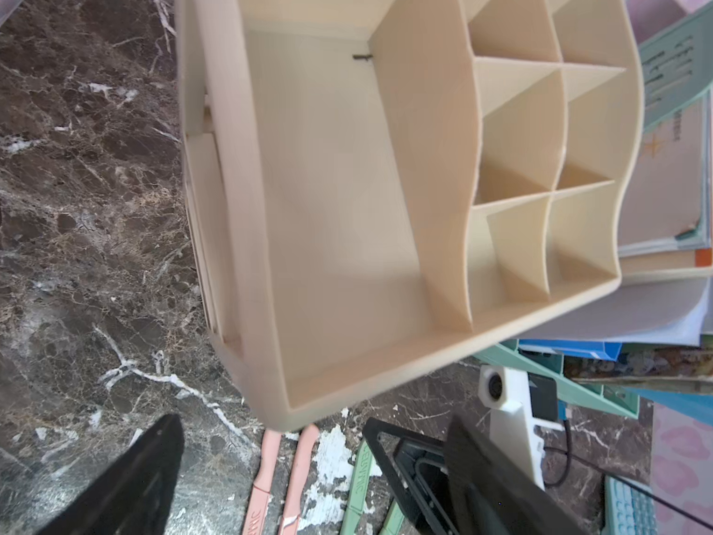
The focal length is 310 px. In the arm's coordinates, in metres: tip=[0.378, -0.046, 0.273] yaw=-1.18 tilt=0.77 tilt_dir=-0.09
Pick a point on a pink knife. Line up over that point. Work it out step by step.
Pink knife: at (259, 512)
Spot straight below the gripper: (309, 428)
Gap right in the image ≈ 0.055 m, ignoring height (the point only appears left of the landing spot because of the viewpoint)
Gap up in the image ≈ -0.150 m
Image right, in the arm's axes = (cos(yaw), sin(yaw)) = (cos(-1.18), sin(-1.18)) = (0.381, -0.925)
Image up, in the arm's axes = (-sin(yaw), cos(yaw)) = (0.925, 0.381)
Move = gap right × image right + gap up × image up = 0.055 × (0.381, -0.925) + (-0.150) × (0.925, 0.381) = (-0.118, -0.108) m
Target = tip + move = (0.378, -0.046) + (-0.118, -0.108) = (0.260, -0.154) m
Distance to move = √((-0.118)² + (-0.108)²) = 0.160 m
Lined up already (within 0.02 m)? 0.160 ≥ 0.02, so no
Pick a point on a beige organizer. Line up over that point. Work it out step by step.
Beige organizer: at (405, 187)
Spot straight below the gripper: (309, 428)
Gap right in the image ≈ 0.059 m
Gap up in the image ≈ 0.090 m
Image right, in the arm's axes = (cos(yaw), sin(yaw)) = (cos(-1.18), sin(-1.18)) = (0.381, -0.925)
Image up, in the arm's axes = (-sin(yaw), cos(yaw)) = (0.925, 0.381)
Move = gap right × image right + gap up × image up = 0.059 × (0.381, -0.925) + 0.090 × (0.925, 0.381) = (0.106, -0.020) m
Target = tip + move = (0.378, -0.046) + (0.106, -0.020) = (0.484, -0.066) m
Distance to move = √(0.106² + (-0.020)²) = 0.108 m
Lined up already (within 0.02 m)? 0.108 ≥ 0.02, so no
